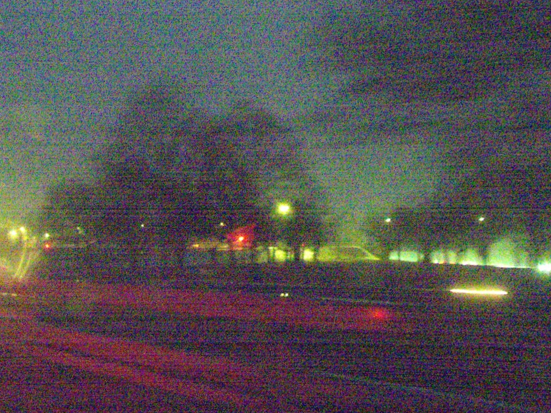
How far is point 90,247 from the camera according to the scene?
172 ft

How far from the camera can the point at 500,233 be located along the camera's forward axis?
190ft

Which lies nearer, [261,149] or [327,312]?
[327,312]

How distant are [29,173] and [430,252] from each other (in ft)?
162

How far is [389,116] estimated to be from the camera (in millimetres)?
10108

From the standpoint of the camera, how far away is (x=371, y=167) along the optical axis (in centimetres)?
800

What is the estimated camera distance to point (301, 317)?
13.1m

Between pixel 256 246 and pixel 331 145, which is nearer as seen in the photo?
pixel 331 145

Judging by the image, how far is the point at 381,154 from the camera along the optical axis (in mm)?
8087

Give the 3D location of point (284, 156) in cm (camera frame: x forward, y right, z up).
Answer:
(3568, 49, 321)

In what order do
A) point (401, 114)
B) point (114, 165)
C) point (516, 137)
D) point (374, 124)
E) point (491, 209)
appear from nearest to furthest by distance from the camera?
point (516, 137) → point (374, 124) → point (401, 114) → point (114, 165) → point (491, 209)

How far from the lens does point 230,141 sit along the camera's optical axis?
35129 millimetres

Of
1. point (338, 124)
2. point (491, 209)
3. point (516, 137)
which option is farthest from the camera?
point (491, 209)

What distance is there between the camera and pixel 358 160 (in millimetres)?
8814

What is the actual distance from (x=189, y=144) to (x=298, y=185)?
8.80 metres

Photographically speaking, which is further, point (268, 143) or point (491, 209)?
point (491, 209)

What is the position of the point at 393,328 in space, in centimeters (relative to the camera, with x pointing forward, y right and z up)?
(1134, 240, -248)

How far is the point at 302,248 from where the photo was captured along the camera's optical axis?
61.8m

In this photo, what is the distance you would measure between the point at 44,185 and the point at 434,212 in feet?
151

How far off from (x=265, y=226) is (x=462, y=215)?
99.3 feet

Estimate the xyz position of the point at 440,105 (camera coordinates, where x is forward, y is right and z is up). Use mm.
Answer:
(8309, 2380, 1427)

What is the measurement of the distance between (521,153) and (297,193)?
30.8 m

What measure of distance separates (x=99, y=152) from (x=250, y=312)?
24138 mm
